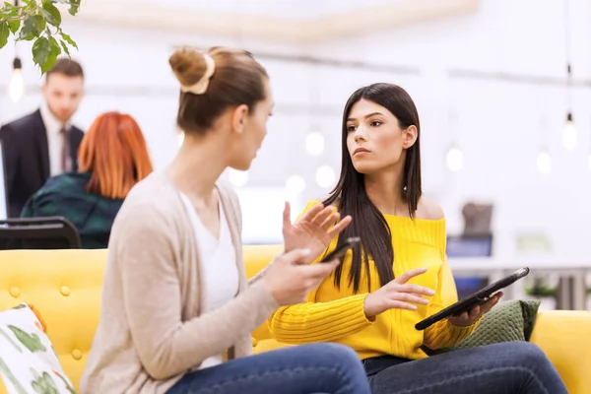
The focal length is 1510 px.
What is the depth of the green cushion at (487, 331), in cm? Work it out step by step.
Endpoints: (421, 346), (533, 330)
Actual size ≈ 33.9 cm
Apparent size = sqrt((533 - 421)^2 + (346 - 330)^2) = 113 px
Distance = focal length * actual size / apparent size = 1510 * 33.9 / 113 = 453.0 cm
